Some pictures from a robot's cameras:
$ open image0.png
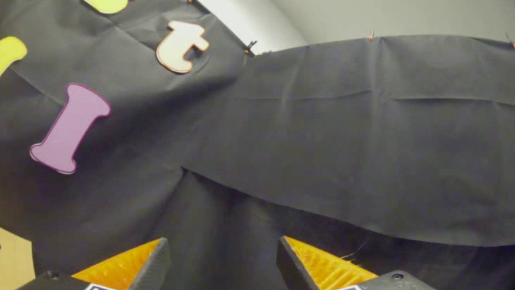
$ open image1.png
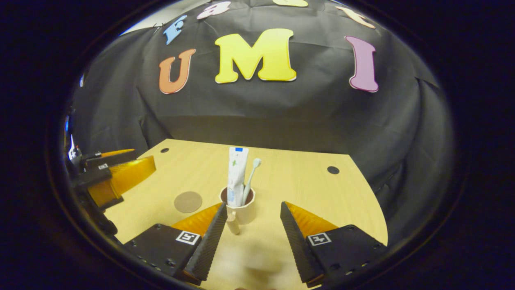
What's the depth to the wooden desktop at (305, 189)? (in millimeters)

363

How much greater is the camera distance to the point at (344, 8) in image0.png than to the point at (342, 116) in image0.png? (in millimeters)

964

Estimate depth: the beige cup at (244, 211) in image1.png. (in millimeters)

245

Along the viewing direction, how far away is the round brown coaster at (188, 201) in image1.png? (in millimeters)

312

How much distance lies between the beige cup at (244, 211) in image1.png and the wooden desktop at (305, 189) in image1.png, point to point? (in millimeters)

211

